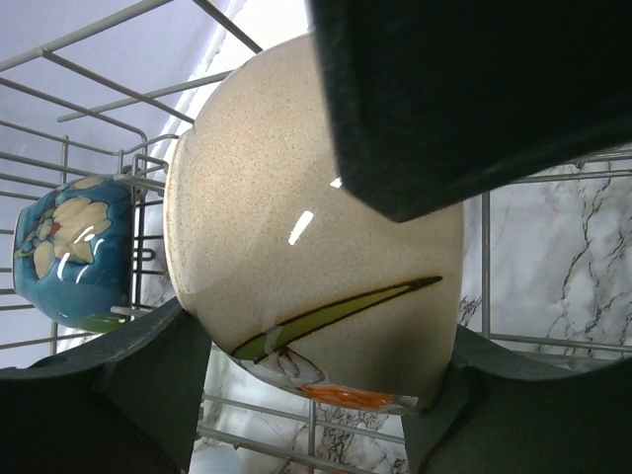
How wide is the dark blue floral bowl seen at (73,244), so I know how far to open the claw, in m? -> Around 0.076 m, I'd say.
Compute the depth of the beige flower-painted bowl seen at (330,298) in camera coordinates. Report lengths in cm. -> The depth is 7.5 cm.
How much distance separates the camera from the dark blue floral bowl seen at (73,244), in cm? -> About 24.3 cm.
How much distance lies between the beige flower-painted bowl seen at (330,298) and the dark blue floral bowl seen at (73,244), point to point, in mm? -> Roughly 231 mm.
